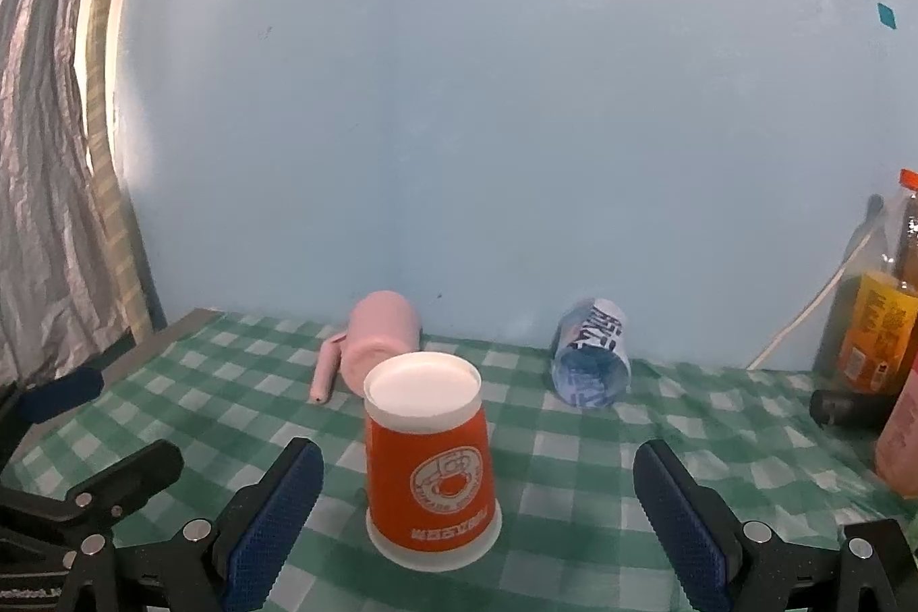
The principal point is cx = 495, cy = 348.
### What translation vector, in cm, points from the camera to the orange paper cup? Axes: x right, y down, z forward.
(-2.4, 9.2, 20.1)

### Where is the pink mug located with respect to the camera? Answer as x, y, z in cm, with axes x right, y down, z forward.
(-8.5, -0.5, 35.3)

